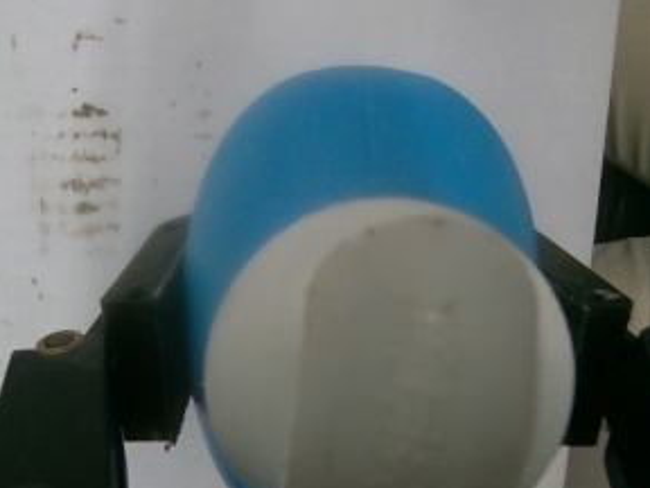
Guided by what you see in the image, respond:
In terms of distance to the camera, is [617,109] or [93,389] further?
[617,109]

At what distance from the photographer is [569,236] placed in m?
0.235

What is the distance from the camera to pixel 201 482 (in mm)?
245

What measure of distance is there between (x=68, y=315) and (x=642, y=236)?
0.457 metres

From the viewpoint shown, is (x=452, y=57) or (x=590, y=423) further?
(x=452, y=57)

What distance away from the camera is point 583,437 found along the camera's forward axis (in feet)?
0.275

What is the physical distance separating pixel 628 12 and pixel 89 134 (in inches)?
14.06

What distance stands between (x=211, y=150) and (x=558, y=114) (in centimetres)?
16.0

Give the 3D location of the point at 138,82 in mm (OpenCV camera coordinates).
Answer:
(-86, -75, 220)

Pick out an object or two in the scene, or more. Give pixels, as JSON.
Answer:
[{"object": "blue bottle", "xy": [369, 166]}]

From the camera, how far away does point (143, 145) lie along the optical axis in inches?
8.80

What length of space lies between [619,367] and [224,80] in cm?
19.3

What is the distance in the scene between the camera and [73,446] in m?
0.055

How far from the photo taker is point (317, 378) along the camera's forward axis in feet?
0.199

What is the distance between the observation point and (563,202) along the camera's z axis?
233 millimetres

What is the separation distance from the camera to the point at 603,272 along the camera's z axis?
39.8 centimetres

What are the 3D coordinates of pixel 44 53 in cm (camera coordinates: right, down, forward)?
(-13.1, -8.9, 21.7)
